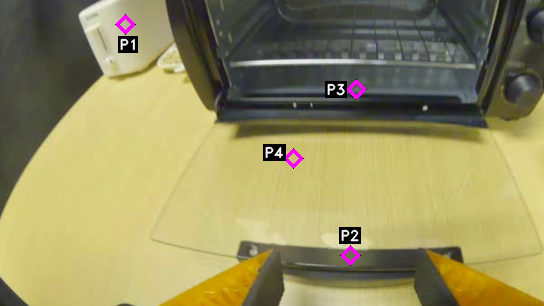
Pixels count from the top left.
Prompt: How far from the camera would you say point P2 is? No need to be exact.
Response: 16 cm

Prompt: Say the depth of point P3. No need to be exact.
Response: 27 cm

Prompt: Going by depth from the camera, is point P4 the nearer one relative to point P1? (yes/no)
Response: Yes

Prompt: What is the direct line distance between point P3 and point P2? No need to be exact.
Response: 18 cm

